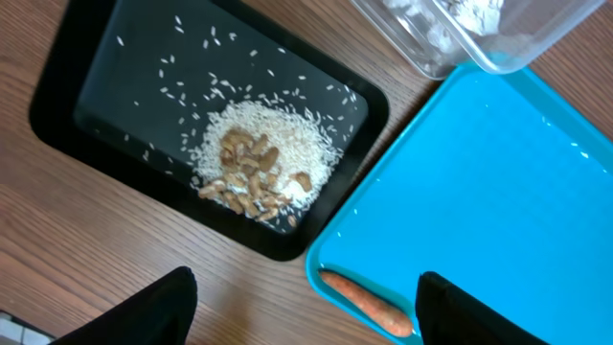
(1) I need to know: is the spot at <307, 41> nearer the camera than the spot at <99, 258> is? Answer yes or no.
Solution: yes
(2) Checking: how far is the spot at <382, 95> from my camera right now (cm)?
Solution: From where the picture was taken, the spot at <382, 95> is about 29.7 centimeters away.
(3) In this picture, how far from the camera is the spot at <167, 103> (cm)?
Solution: The distance from the camera to the spot at <167, 103> is 29.9 centimeters.
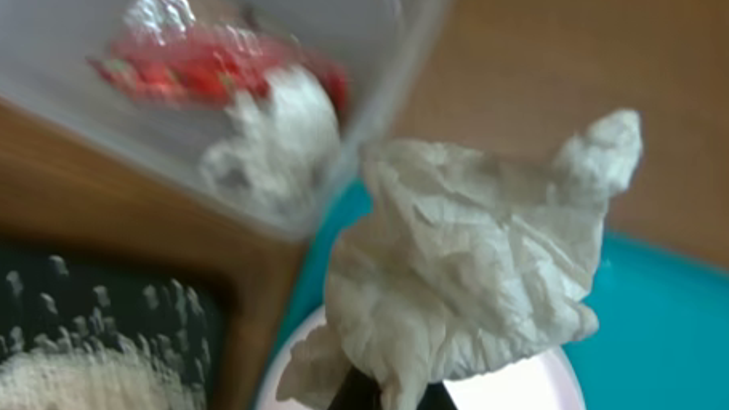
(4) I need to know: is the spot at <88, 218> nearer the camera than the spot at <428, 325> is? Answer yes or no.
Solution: no
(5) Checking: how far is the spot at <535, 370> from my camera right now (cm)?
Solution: From where the picture was taken, the spot at <535, 370> is about 29.7 centimeters away.
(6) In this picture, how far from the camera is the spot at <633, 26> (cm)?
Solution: The distance from the camera to the spot at <633, 26> is 32.5 centimeters.
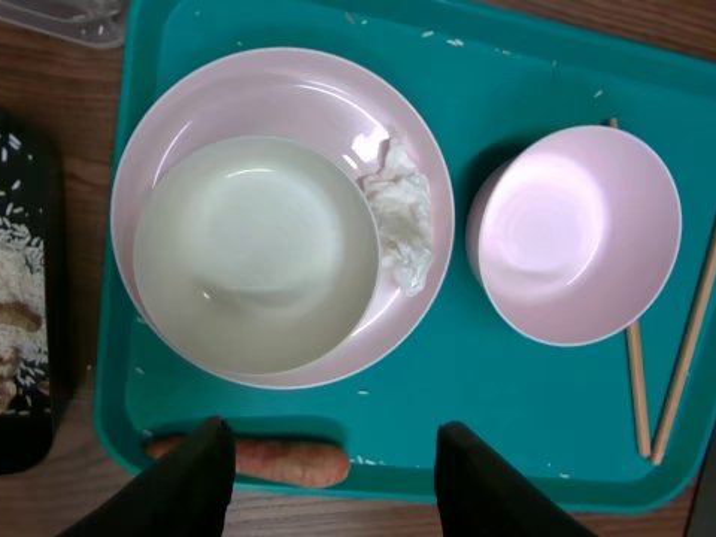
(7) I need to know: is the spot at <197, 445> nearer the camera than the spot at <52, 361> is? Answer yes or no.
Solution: yes
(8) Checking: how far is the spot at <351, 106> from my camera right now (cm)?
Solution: From where the picture was taken, the spot at <351, 106> is about 26.6 centimeters away.
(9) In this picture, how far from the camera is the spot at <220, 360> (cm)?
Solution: The distance from the camera to the spot at <220, 360> is 25.8 centimeters.
